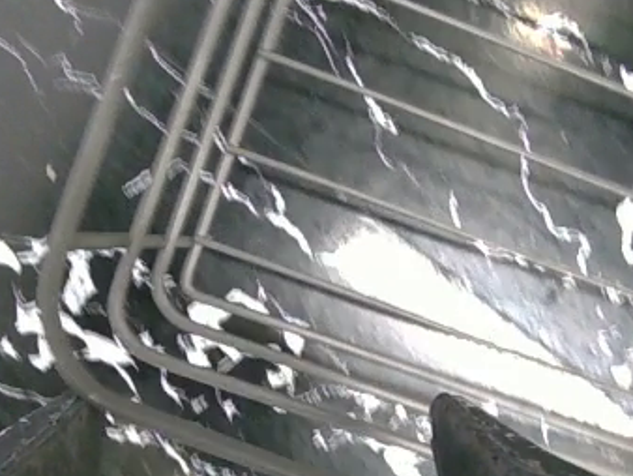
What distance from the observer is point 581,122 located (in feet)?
0.862

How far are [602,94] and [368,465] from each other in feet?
0.501

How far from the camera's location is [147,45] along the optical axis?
0.248 m

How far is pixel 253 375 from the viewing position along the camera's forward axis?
0.247 m

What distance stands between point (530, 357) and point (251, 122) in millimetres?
126

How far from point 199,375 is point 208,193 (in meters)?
0.062

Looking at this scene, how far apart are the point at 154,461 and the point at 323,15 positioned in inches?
6.37

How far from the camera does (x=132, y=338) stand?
9.57 inches

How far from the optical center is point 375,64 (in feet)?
0.840

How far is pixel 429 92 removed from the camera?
25.7 centimetres

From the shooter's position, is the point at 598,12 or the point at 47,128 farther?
the point at 598,12

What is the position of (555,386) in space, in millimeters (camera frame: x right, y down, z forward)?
(84, 53, 258)

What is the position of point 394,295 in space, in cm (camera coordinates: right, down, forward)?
(2.7, 2.0, 25.3)

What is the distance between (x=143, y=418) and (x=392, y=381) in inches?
3.42

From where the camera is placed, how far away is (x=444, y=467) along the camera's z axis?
0.137 metres

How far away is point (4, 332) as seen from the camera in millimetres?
239

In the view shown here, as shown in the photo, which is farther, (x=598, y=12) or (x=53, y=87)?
(x=598, y=12)

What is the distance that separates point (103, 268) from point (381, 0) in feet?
0.427

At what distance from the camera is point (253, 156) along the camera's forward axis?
249 mm

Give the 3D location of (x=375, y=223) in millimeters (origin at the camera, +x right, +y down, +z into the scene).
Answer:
(20, -4, 254)
